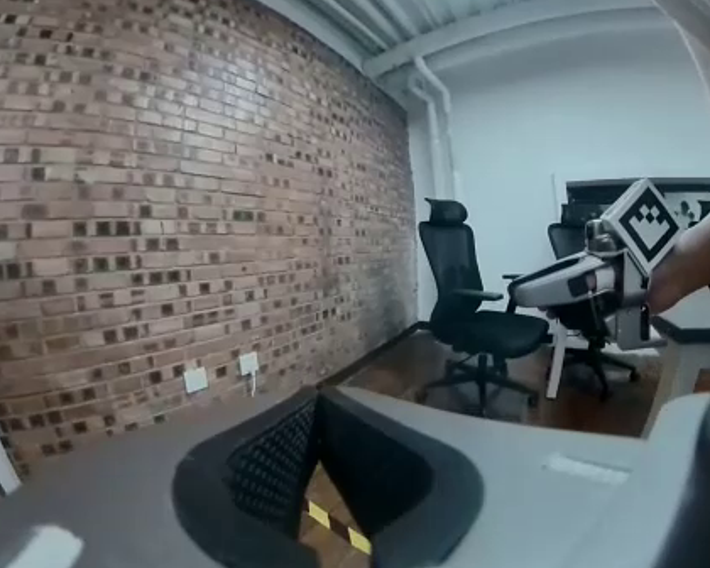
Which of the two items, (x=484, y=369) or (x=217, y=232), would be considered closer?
(x=217, y=232)

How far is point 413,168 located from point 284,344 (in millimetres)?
2210

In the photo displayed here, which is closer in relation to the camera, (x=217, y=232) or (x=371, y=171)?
(x=217, y=232)

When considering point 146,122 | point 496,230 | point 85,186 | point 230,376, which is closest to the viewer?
point 85,186

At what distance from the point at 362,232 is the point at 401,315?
964 millimetres

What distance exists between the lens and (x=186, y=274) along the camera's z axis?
0.835m

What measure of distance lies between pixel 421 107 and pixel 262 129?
83.25 inches

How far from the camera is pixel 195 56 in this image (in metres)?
0.712

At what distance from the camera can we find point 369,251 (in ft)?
6.172

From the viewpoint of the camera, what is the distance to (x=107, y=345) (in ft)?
1.988

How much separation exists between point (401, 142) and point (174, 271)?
7.661 ft

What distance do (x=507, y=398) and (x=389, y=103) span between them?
8.446 feet

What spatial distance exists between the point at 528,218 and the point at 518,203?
0.506ft

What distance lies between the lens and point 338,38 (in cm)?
148.2

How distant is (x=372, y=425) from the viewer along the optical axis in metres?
0.077

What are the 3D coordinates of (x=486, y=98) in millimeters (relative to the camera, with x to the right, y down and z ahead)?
(1284, -1675, 1942)

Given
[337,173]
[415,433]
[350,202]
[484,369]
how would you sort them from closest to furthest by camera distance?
[415,433], [484,369], [337,173], [350,202]

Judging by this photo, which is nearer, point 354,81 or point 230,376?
point 230,376

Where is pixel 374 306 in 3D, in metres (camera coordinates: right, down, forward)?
(0.151, 0.177, 1.976)

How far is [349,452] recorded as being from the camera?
8.5 centimetres

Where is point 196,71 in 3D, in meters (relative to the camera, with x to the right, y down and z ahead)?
(-0.645, -0.904, 0.736)

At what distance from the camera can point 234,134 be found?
0.931 meters

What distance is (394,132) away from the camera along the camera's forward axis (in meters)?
2.205
